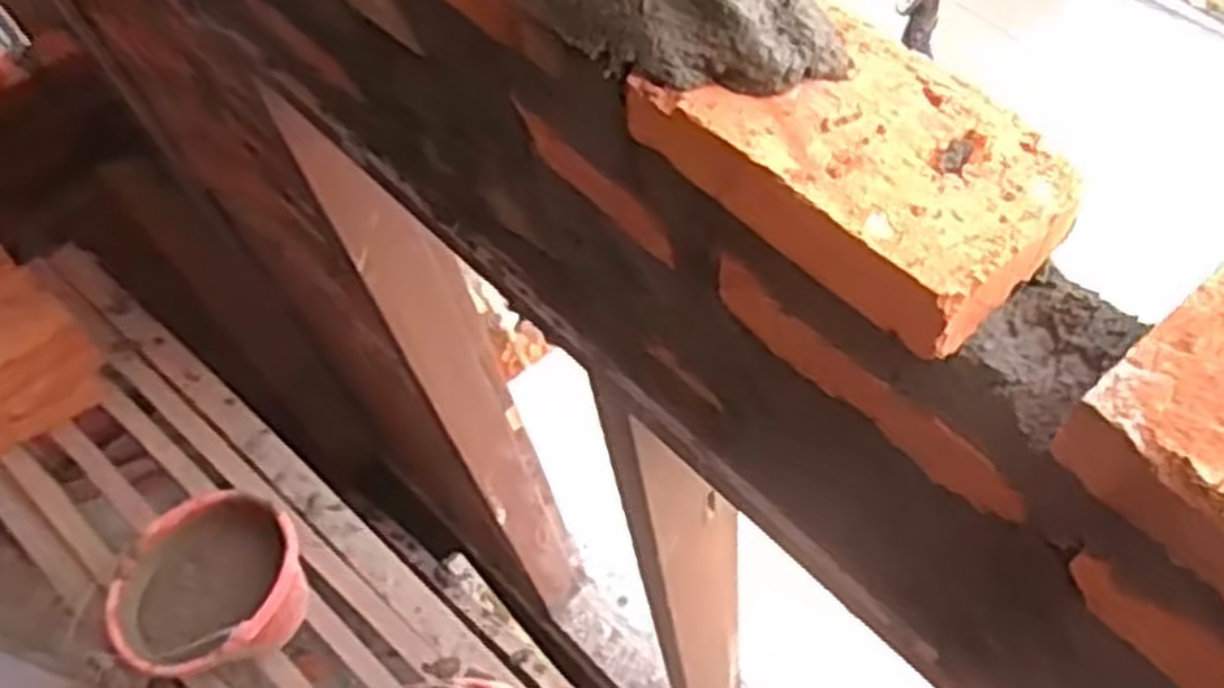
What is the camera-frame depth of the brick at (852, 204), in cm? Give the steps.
Edge pixels: (631, 78), (970, 337)
Actual size across the line of sight ≈ 19.0 cm
Size in pixels = √((970 − 631)² + (337 − 78)²) = 427 px
Focal length ≈ 1040 px
Distance = focal length × actual size ÷ size in pixels = 1040 × 19.0 ÷ 427 = 46.3 cm
